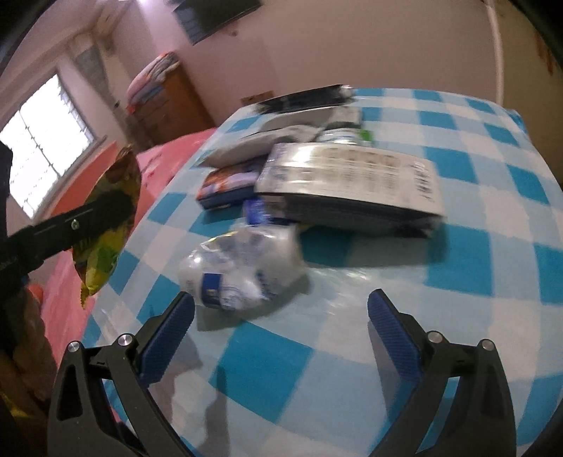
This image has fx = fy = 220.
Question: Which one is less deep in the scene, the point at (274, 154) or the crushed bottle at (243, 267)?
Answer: crushed bottle at (243, 267)

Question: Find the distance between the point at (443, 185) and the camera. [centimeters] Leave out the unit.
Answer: 15.4

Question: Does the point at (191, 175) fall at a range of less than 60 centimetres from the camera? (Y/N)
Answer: Y

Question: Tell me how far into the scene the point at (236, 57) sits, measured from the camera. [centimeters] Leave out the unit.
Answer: 123.5

